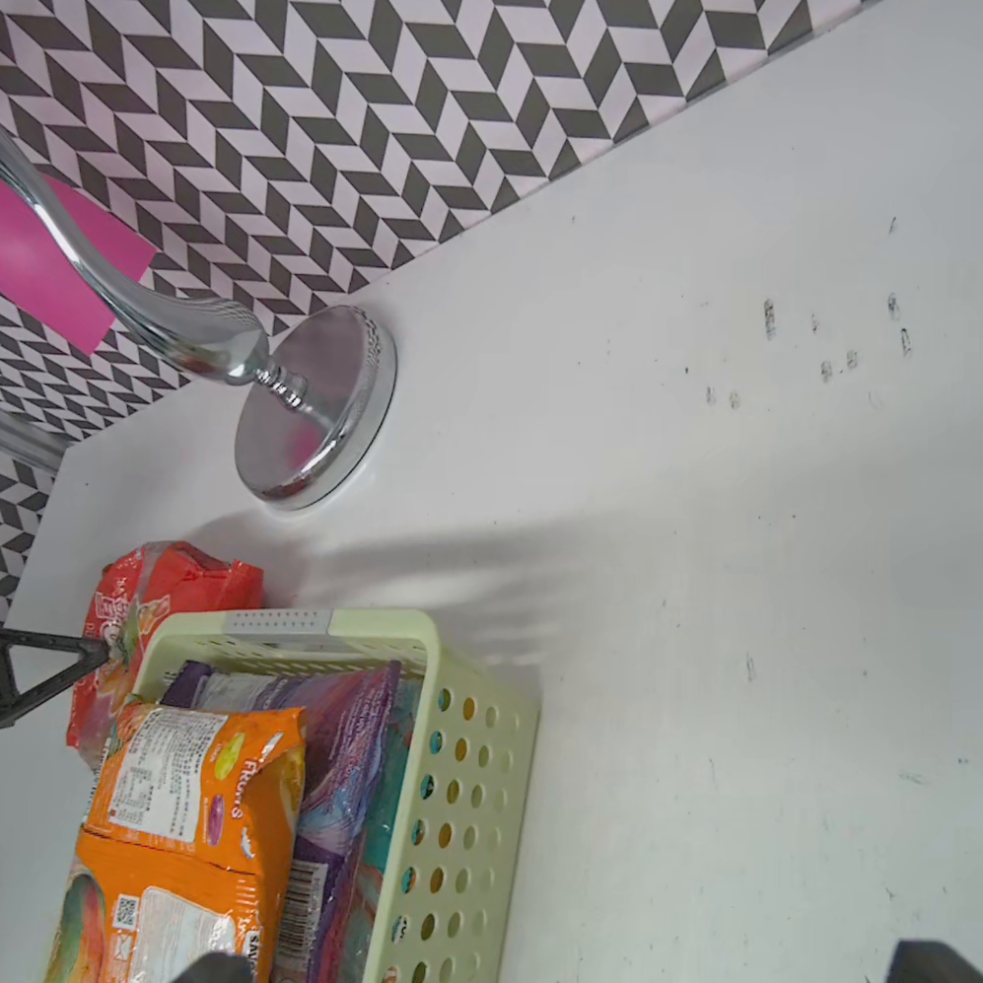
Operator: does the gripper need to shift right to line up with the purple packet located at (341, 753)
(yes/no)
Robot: no
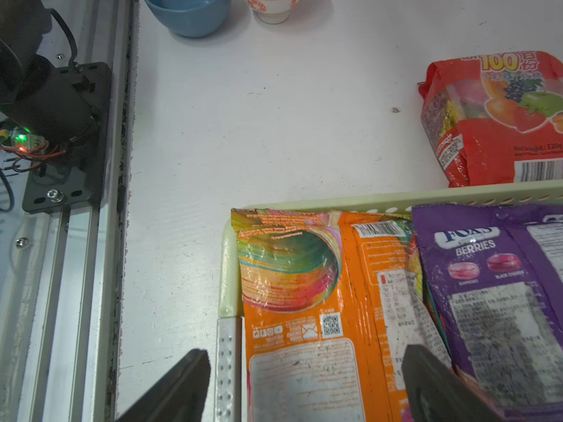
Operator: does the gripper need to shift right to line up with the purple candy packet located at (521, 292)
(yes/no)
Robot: yes
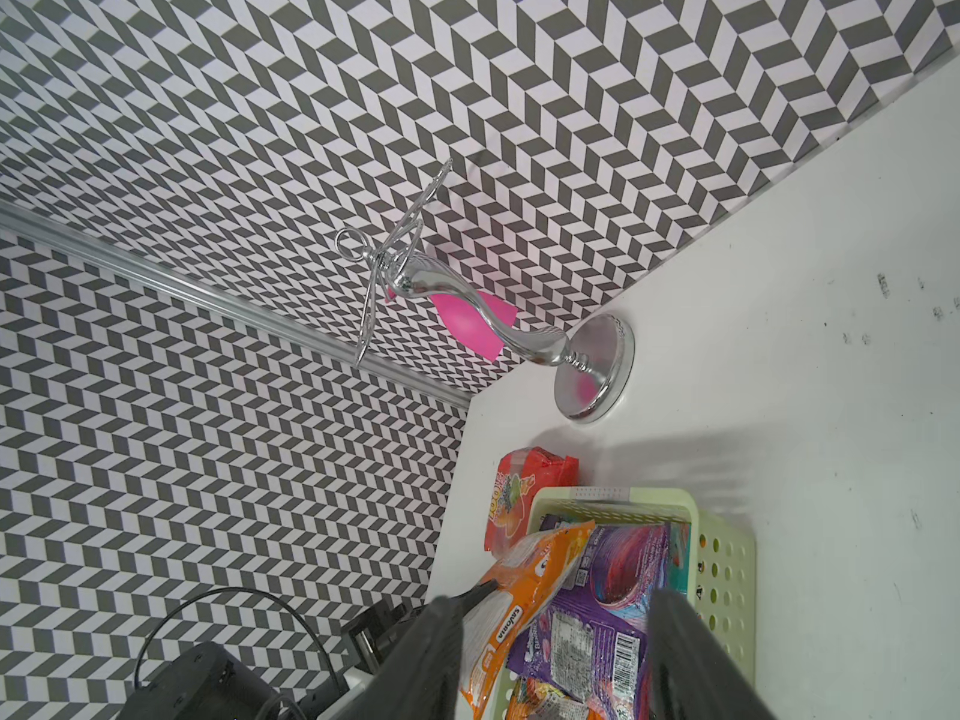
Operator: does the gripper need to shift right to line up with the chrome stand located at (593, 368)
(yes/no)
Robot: yes
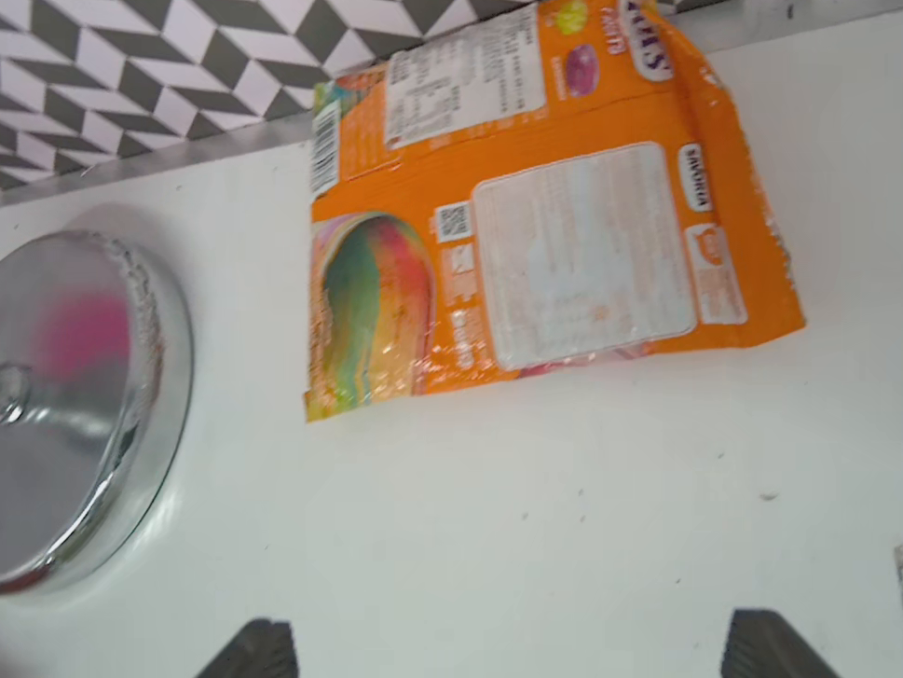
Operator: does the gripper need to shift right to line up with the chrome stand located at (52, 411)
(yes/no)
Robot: no
